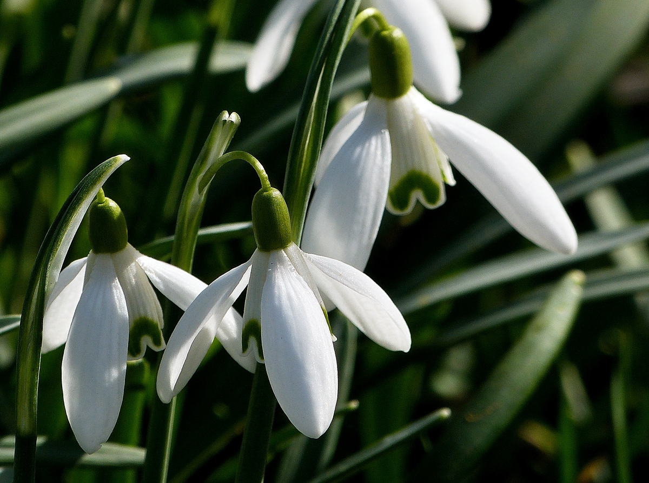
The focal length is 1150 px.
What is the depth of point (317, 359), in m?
0.119
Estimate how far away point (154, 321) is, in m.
0.134
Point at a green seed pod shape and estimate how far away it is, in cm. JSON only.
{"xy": [390, 64], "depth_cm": 14.2}
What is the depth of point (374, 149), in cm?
13.7
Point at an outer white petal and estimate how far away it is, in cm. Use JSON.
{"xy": [96, 357], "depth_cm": 12.4}
